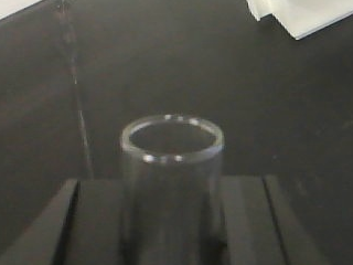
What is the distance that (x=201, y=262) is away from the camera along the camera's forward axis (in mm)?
99

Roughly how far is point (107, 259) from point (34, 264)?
0.013 metres

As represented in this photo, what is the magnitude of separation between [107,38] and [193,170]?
40.4 cm

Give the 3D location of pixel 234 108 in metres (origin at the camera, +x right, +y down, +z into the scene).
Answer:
(0.038, -0.015, 0.350)

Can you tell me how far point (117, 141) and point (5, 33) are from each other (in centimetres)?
27.1

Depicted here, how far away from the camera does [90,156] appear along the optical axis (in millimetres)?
375

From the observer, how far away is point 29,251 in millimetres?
88

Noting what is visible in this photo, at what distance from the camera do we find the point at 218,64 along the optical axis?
0.390 m

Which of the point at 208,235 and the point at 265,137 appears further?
the point at 265,137

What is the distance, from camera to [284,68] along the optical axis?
14.13 inches

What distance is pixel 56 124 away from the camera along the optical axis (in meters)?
0.417

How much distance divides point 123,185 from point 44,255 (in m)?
0.023

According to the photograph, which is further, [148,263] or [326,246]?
[326,246]

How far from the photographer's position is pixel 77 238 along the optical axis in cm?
9.8

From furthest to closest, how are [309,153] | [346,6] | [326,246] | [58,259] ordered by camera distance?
1. [346,6]
2. [309,153]
3. [326,246]
4. [58,259]

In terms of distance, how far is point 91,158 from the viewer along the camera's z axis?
0.373 m

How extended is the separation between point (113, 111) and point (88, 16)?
0.553 feet

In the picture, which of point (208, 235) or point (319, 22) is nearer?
point (208, 235)

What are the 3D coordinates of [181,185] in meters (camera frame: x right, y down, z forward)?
(0.001, 0.009, 0.094)

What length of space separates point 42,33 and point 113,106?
0.591ft

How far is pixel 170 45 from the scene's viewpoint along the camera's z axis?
43.4 cm

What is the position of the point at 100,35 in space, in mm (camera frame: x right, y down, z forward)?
(-68, -88, 492)

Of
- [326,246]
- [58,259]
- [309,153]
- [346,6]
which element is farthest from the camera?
[346,6]
